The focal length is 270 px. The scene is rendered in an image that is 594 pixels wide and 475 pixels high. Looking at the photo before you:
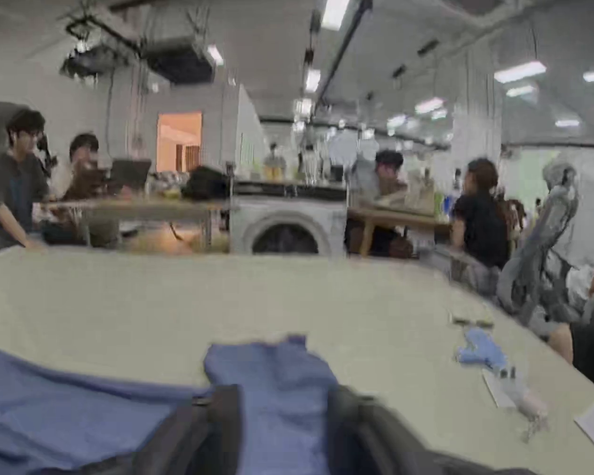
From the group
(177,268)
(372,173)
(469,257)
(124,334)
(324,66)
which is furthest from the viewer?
(324,66)

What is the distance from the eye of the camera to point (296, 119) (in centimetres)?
768.1

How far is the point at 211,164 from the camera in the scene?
19.480ft

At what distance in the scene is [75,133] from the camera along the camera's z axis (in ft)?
13.261

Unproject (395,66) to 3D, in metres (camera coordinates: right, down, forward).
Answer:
(3.127, -5.500, 7.178)

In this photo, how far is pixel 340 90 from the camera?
7.570 m

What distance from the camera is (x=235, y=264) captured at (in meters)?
0.880

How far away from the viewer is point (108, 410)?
0.760 ft

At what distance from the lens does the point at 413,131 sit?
24.991ft

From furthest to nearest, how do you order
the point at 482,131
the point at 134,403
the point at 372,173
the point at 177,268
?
the point at 482,131 → the point at 372,173 → the point at 177,268 → the point at 134,403

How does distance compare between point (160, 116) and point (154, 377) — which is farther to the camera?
point (160, 116)

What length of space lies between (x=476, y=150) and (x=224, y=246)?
6.350 metres

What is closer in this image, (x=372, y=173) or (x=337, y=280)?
(x=337, y=280)

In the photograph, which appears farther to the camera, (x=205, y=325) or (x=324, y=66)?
(x=324, y=66)

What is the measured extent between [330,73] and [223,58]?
3.126m

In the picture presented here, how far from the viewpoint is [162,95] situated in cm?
536.5

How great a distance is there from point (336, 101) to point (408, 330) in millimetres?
8468

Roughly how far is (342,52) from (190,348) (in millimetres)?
6127

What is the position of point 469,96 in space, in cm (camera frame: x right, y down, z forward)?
(407.8, -346.7, 507.0)

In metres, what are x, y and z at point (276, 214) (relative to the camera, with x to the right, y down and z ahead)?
(-0.101, -0.116, 1.320)

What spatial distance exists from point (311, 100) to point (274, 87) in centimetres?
116.8

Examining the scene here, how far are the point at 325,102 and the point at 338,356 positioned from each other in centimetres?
844.3

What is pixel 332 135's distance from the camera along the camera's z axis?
7.890 m
